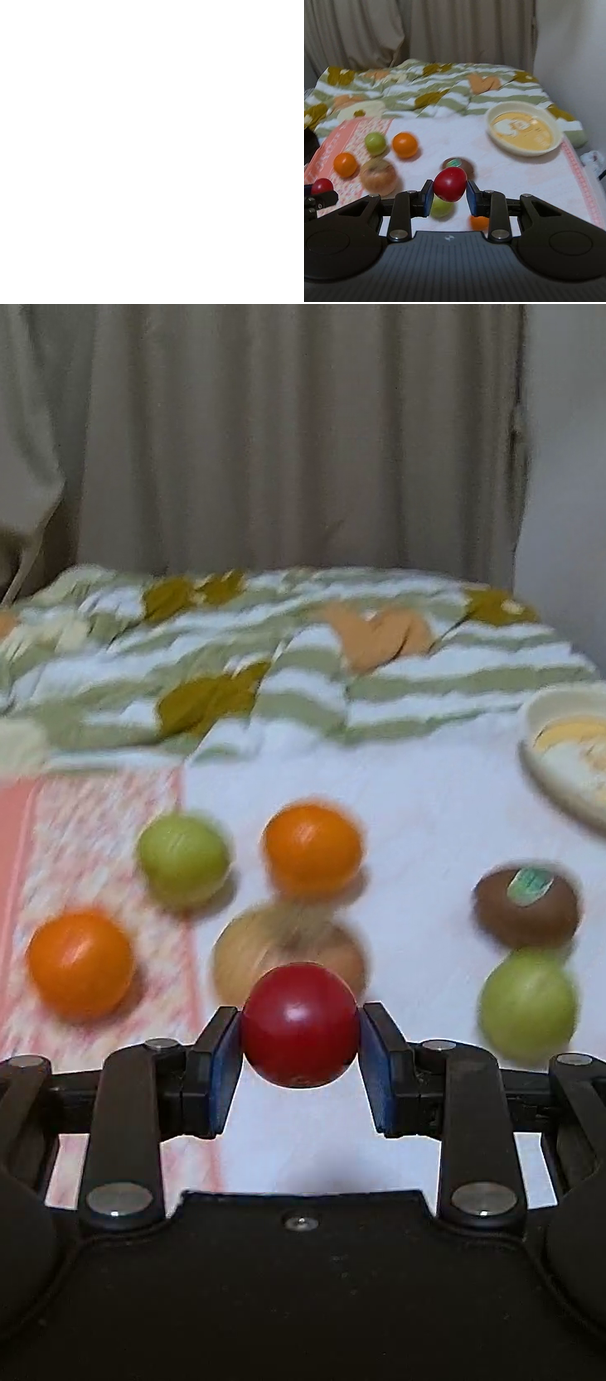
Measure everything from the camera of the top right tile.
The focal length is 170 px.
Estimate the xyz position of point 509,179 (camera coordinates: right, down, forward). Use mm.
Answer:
(107, 56, 324)

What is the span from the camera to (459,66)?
1.180 m

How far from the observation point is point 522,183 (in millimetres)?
316

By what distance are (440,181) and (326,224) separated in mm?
92

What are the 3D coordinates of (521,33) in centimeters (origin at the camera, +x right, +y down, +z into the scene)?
(58.2, -99.0, 115.1)

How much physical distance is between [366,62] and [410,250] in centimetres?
160.4

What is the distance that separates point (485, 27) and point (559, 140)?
1267mm

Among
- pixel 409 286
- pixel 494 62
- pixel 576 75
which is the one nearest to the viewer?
pixel 409 286

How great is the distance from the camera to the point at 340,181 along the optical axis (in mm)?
322

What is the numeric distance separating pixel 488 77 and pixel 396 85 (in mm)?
575

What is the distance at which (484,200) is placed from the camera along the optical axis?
0.104m

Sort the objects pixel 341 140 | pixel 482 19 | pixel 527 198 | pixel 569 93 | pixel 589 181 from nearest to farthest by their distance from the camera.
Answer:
pixel 527 198 → pixel 589 181 → pixel 341 140 → pixel 569 93 → pixel 482 19

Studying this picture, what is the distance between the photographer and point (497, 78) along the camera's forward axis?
0.995 m

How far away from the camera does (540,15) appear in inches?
35.26

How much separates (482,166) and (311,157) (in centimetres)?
80.2

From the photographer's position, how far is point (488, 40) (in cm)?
124.3

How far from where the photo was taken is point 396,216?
7.2 cm

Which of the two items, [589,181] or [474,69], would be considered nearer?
[589,181]

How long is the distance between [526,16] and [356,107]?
4.667 ft

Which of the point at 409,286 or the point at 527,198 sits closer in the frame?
the point at 409,286

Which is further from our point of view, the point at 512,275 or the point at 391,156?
the point at 391,156

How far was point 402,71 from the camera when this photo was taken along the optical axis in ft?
3.808

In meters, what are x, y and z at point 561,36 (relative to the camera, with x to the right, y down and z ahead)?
(0.688, -0.710, 0.760)
